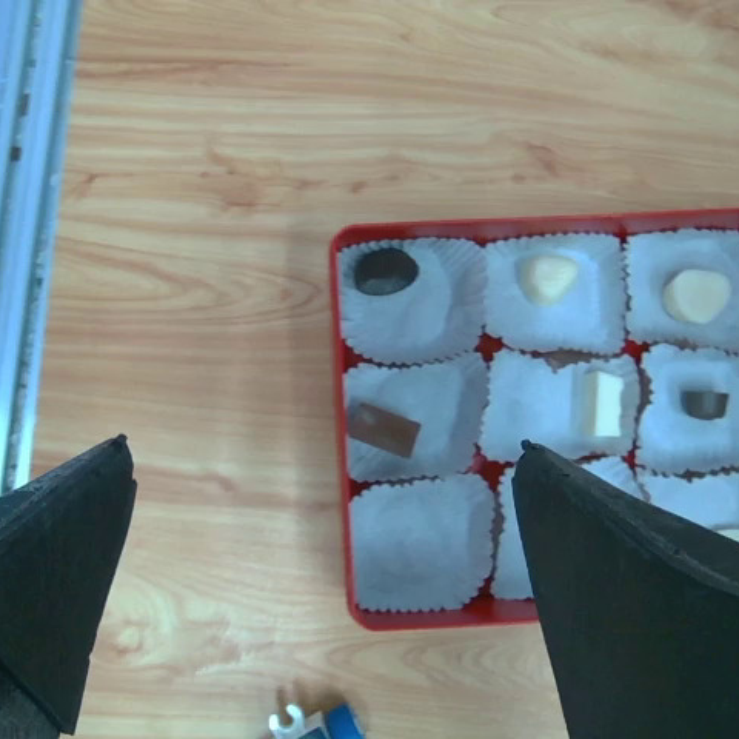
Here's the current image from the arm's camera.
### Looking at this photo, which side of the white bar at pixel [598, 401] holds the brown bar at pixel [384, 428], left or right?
left

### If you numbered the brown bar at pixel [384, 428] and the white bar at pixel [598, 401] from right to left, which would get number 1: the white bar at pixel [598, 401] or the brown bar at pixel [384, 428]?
the white bar

